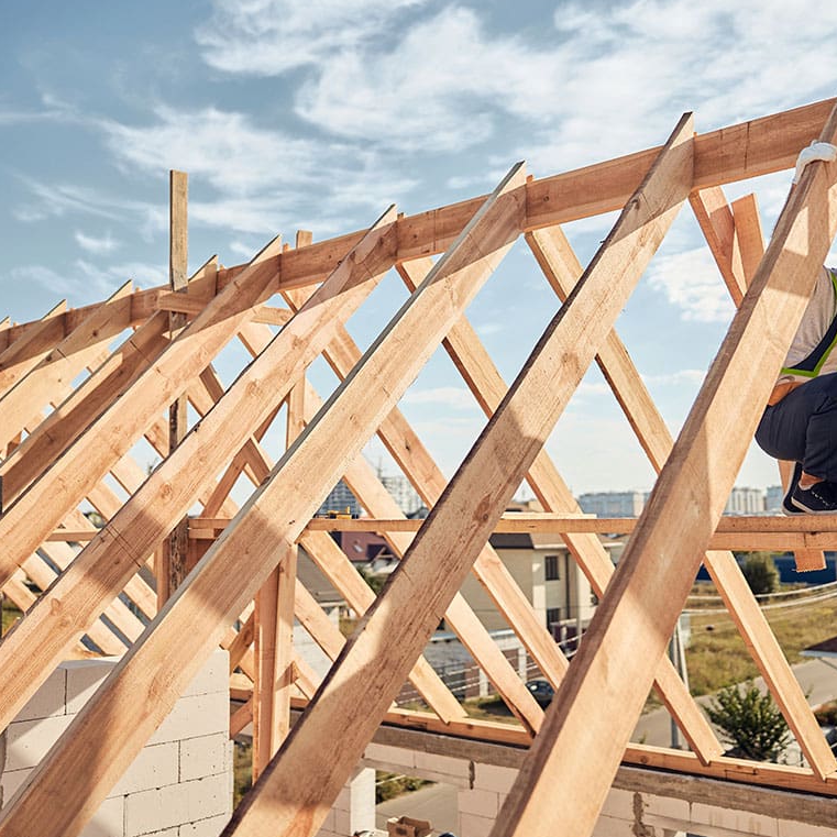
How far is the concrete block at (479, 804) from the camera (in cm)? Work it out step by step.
Edge pixels: (458, 796), (505, 800)
Actual span ≈ 33.8 cm
Span in pixels = √((505 - 458)² + (800 - 796)²) = 47 px
Focal length ≈ 930 px
Distance from the camera = focal length · actual span / span in pixels = 930 · 33.8 / 47 = 668.8 cm
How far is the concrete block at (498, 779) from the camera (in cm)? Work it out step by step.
Edge pixels: (473, 765), (518, 772)
Actual span ≈ 32.6 cm
Span in pixels = √((518 - 473)² + (772 - 765)²) = 46 px
Distance from the camera = focal length · actual span / span in pixels = 930 · 32.6 / 46 = 659.1 cm
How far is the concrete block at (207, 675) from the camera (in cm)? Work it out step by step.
Edge pixels: (226, 650), (198, 696)
Actual span ≈ 30.4 cm
Span in pixels = √((226 - 198)² + (696 - 650)²) = 54 px
Distance from the camera = focal length · actual span / span in pixels = 930 · 30.4 / 54 = 523.6 cm
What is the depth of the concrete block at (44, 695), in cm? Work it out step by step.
Edge pixels: (60, 668), (15, 721)
Actual span ≈ 35.1 cm
Span in pixels = √((60 - 15)² + (721 - 668)²) = 70 px
Distance from the camera = focal length · actual span / span in pixels = 930 · 35.1 / 70 = 466.3 cm
